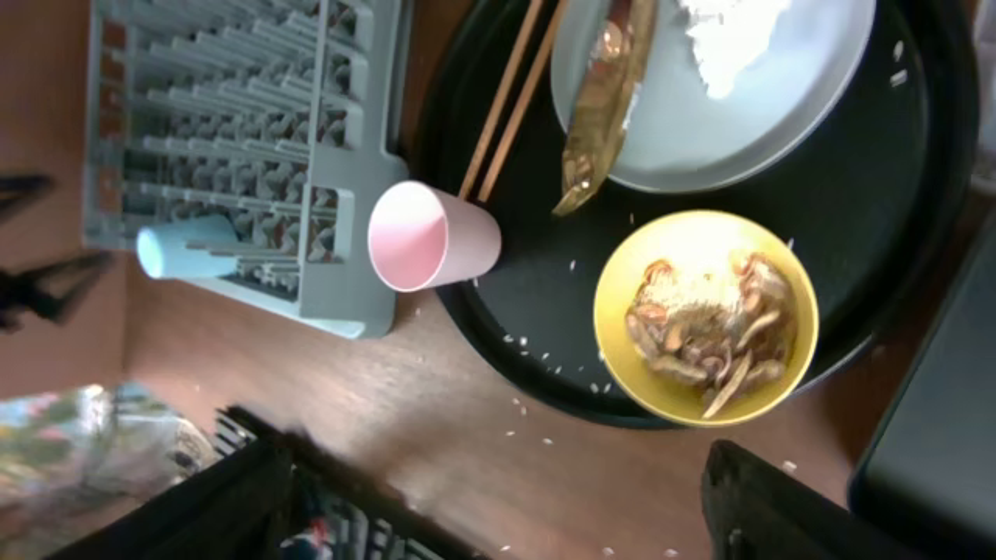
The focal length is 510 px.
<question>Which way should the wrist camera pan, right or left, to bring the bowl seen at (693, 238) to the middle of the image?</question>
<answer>right</answer>
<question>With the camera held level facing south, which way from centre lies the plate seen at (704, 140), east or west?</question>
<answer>west</answer>
